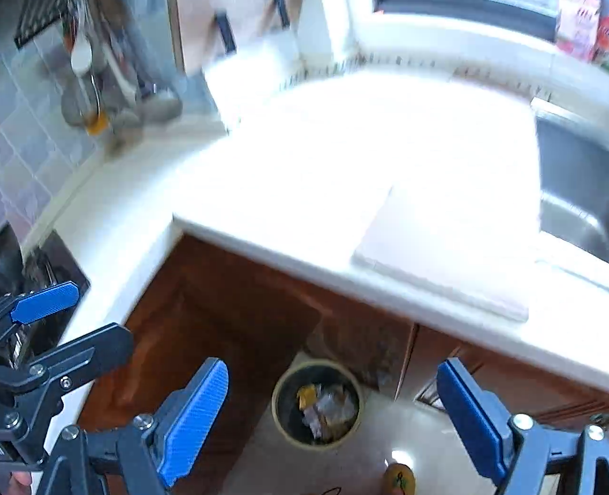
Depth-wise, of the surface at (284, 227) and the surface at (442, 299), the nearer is the surface at (442, 299).
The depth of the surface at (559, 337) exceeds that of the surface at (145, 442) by 0.100 m.
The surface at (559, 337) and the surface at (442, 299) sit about 0.113 m from each other.
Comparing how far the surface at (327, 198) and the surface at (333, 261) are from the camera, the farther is the surface at (327, 198).
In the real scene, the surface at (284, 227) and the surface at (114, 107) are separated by 0.535 m, point to point.
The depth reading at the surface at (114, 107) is 0.489 m.
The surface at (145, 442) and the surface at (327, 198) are 0.287 m apart.
